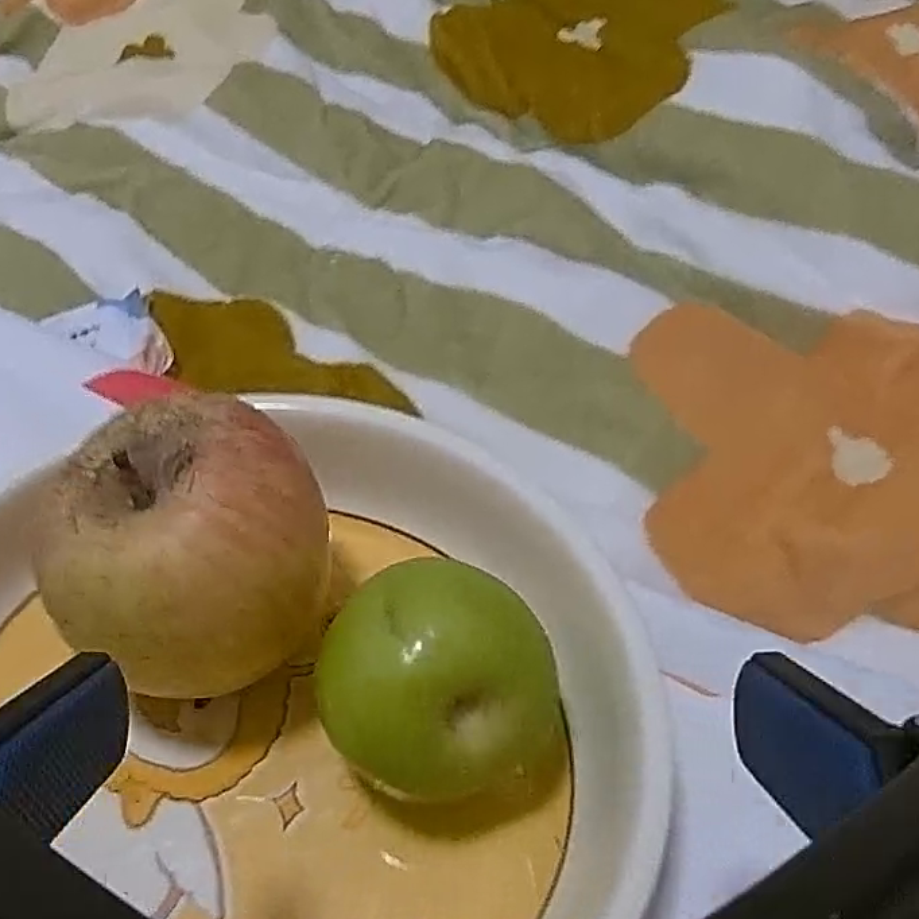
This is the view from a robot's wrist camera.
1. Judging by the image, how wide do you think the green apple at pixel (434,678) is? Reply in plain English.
roughly 5.3cm
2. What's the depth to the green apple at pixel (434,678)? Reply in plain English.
20.3cm, roughly.
